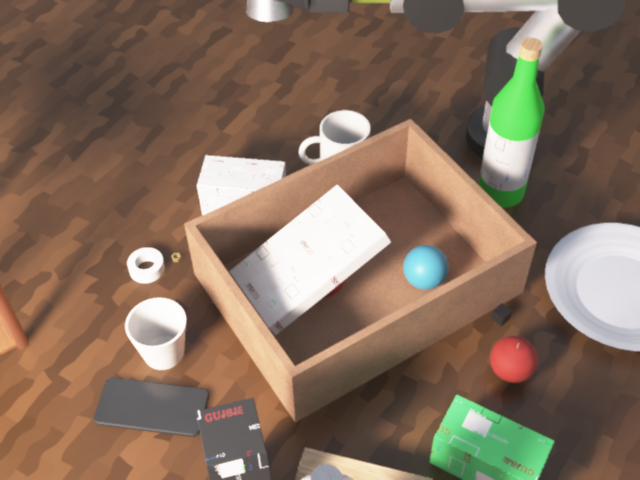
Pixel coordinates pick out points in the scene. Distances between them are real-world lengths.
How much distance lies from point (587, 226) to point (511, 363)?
0.310 meters

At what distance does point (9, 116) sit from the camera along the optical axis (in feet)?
5.230

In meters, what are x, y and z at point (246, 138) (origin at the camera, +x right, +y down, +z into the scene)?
(-0.129, -0.178, 1.549)

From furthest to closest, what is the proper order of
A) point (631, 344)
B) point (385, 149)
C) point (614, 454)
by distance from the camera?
1. point (385, 149)
2. point (631, 344)
3. point (614, 454)

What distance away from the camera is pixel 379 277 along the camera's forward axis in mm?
1349

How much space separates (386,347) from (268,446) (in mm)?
206

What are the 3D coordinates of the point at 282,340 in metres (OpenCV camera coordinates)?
(-0.054, 0.146, 1.280)

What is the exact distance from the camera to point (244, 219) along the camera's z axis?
1.321 m

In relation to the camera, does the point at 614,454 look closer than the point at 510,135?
Yes

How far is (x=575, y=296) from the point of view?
1.317 meters

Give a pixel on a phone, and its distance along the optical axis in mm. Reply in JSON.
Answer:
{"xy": [151, 406], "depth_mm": 1210}

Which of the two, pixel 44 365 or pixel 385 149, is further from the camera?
pixel 385 149

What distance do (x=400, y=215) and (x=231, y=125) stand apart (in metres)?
0.360

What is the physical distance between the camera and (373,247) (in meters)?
1.226

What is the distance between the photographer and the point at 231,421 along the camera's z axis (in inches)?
38.51

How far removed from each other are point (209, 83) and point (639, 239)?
31.70 inches

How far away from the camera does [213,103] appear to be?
160.7cm

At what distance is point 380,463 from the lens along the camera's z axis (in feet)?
3.810
